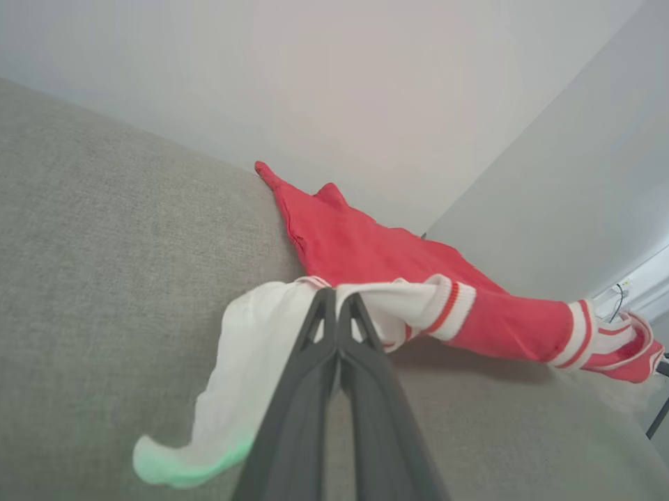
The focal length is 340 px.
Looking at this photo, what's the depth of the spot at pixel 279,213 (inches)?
12.8 in
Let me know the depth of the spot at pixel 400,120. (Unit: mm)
575 mm
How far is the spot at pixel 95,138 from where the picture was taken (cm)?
26.9 cm
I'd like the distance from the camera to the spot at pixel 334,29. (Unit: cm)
45.3 cm
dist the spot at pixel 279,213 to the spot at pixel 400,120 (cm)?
35.3 cm
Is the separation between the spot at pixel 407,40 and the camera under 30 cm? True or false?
False
